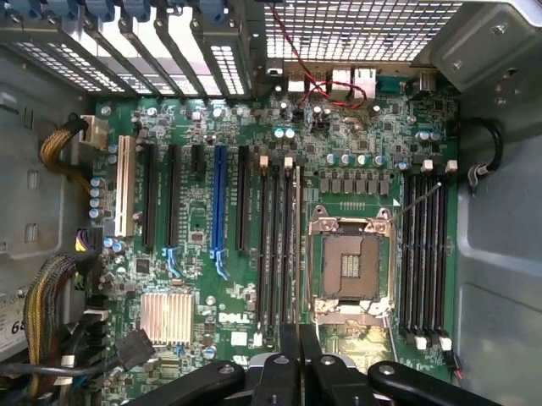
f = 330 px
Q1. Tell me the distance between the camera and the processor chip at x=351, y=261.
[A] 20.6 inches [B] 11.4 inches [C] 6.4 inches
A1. B

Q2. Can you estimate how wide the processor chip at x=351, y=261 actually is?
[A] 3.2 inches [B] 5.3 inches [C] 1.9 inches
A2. C

